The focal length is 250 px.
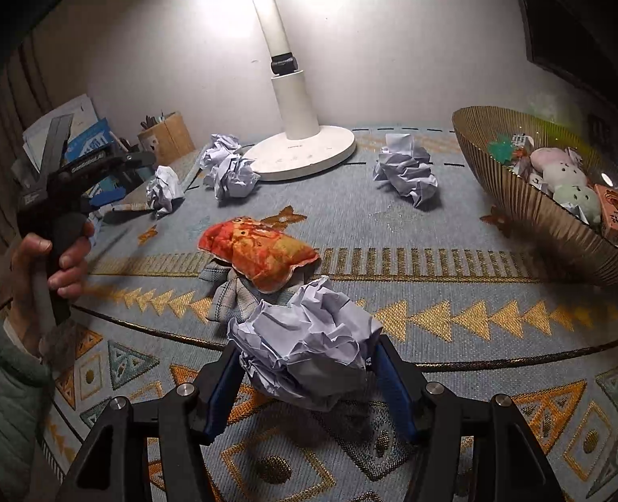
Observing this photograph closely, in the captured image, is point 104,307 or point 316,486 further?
point 104,307

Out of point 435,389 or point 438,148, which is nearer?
point 435,389

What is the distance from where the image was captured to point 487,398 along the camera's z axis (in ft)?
0.29

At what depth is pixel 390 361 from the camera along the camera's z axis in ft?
0.28

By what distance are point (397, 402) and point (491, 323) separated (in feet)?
0.31

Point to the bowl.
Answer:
[546, 216]

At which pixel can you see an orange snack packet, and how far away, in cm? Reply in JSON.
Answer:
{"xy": [261, 253], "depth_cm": 15.4}

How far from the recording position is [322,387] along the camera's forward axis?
0.290 ft

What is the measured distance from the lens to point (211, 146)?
0.40 meters

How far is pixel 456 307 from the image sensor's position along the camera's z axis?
130 mm

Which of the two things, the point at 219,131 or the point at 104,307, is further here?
the point at 219,131

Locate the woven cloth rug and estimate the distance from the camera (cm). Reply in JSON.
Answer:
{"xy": [445, 216], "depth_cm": 18.8}

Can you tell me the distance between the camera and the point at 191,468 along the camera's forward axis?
0.119ft

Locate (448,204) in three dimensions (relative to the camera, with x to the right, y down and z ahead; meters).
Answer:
(0.127, -0.045, 0.198)

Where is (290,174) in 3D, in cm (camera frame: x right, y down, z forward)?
(-2.0, -8.6, 27.0)

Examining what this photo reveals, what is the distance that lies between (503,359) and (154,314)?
0.850 ft

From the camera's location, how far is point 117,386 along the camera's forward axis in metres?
0.13

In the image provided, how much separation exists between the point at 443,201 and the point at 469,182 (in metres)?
0.06

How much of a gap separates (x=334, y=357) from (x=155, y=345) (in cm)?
15.3

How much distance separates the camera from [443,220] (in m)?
0.18
